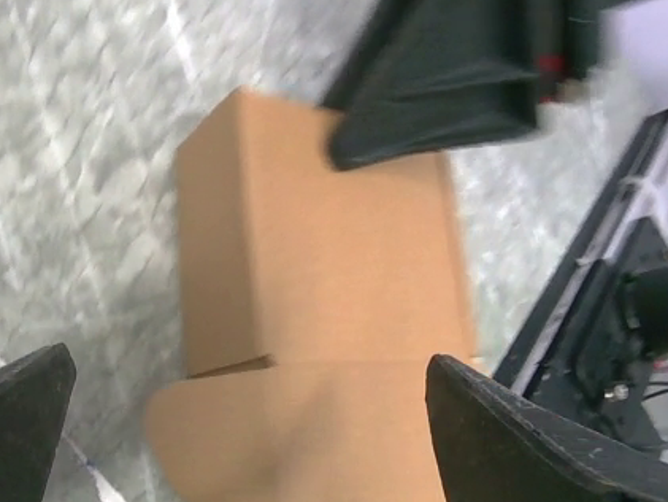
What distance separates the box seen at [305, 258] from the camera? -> Maybe 22.5 centimetres.
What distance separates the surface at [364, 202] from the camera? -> Maybe 25.1 centimetres.
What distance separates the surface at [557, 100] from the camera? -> Maybe 23.8 centimetres.
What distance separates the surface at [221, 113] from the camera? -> Maybe 23.9 centimetres.
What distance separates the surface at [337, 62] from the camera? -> Maybe 36.0 centimetres.
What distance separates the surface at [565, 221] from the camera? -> Maybe 47.1 centimetres.
